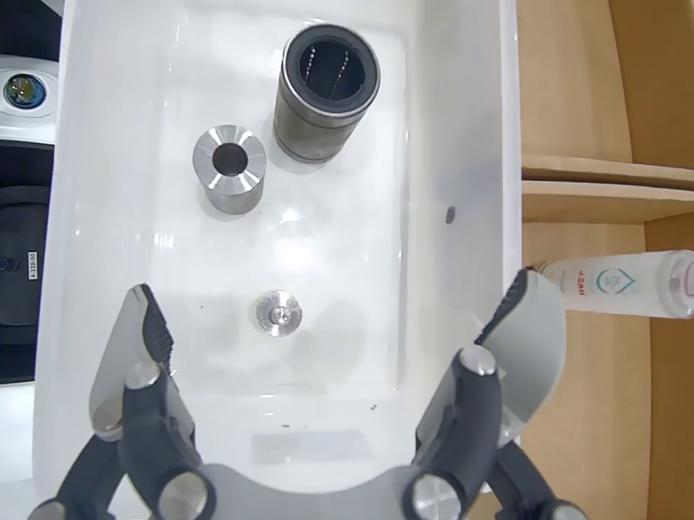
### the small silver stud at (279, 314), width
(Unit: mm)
29mm.

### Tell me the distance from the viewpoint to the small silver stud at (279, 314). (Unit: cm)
22.7cm.

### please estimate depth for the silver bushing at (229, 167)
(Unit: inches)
7.2in.

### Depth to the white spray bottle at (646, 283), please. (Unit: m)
0.182m.

